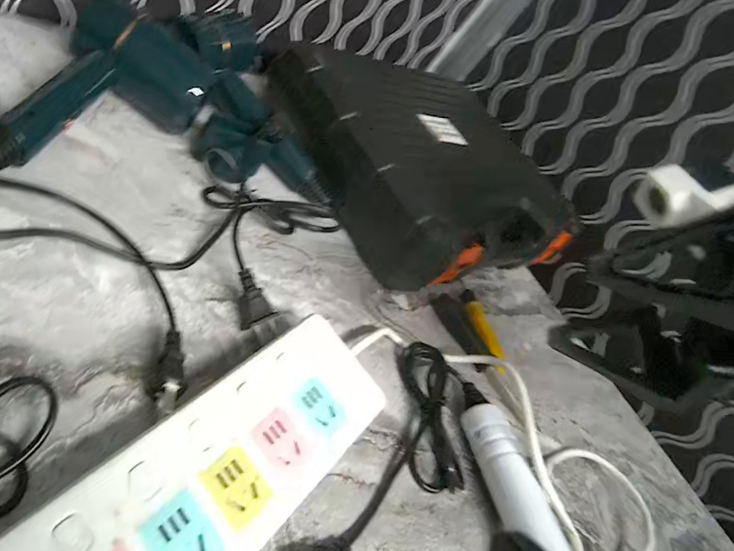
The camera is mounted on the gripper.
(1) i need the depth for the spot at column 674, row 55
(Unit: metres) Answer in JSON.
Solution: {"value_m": 0.733}
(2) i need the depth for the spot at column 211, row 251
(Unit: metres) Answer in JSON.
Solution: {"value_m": 0.411}
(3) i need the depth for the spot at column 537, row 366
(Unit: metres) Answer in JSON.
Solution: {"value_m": 0.643}
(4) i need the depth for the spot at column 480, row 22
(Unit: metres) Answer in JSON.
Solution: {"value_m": 0.846}
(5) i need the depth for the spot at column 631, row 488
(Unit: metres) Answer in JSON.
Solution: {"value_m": 0.581}
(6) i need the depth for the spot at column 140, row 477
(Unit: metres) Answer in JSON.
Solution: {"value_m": 0.245}
